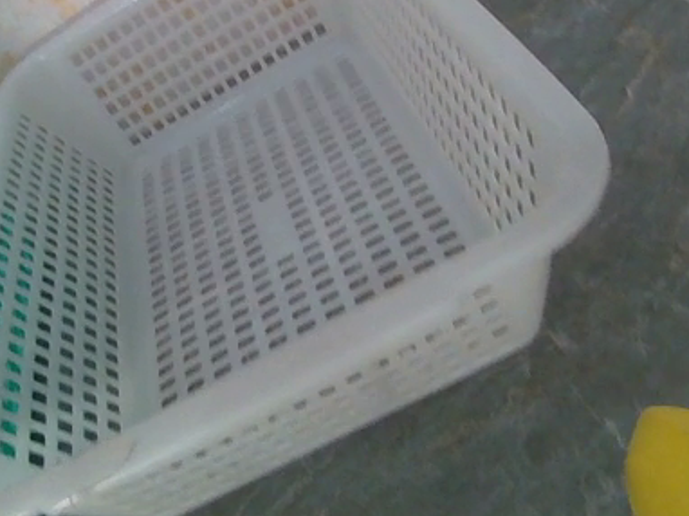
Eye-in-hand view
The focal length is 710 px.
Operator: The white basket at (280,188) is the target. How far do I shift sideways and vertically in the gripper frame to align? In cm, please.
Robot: 0.3 cm to the right, 11.9 cm down
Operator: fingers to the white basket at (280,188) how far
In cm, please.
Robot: ~32.8 cm
